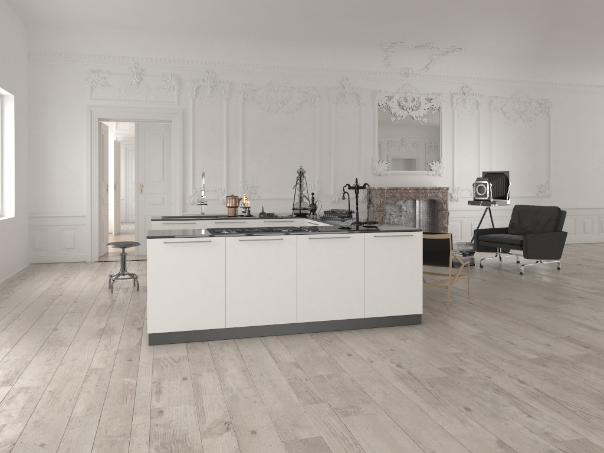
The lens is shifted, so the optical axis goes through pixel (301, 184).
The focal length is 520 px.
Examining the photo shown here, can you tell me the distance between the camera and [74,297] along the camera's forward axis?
19.7ft

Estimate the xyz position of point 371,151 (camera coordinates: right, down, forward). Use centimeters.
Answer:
(134, -65, 1006)

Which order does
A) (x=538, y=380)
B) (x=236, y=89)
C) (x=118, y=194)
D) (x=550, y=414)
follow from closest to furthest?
(x=550, y=414) < (x=538, y=380) < (x=236, y=89) < (x=118, y=194)

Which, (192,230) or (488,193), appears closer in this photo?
(192,230)

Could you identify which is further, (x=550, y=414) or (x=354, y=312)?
(x=354, y=312)

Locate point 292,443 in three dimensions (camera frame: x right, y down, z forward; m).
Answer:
(-0.05, 1.31, 2.63)

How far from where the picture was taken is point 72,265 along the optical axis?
8.32 meters

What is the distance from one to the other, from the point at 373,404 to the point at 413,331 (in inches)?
64.3

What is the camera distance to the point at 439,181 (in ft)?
34.2

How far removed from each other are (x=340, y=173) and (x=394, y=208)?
53.0 inches

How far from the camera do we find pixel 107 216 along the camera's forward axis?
9.90 meters

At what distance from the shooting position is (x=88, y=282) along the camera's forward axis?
6.88m

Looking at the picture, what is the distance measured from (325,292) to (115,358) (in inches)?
70.2

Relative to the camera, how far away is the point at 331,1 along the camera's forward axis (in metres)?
7.18

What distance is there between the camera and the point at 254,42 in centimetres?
914

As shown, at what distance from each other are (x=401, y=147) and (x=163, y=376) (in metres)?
7.55

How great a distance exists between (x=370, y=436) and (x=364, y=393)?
564 mm

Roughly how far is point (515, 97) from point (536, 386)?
866cm

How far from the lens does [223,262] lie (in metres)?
4.36

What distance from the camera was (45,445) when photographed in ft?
8.57

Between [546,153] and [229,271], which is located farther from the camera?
[546,153]

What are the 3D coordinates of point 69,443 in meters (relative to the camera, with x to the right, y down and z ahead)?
(-1.17, 1.31, 2.64)

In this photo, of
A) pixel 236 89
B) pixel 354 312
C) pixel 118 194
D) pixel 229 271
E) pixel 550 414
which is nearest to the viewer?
pixel 550 414
